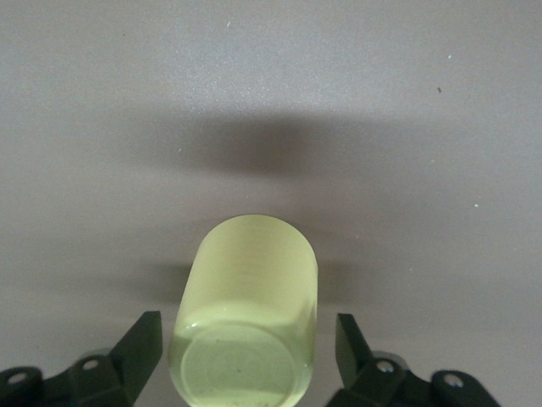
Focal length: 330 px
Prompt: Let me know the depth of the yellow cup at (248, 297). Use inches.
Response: approximately 4.9 inches

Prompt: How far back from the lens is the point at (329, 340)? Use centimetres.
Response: approximately 21.0 centimetres

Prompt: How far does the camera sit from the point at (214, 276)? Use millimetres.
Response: approximately 136 millimetres

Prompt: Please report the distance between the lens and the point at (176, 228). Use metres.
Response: approximately 0.193 metres

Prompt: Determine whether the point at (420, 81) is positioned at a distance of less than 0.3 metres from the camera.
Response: yes

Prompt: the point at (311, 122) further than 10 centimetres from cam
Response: yes

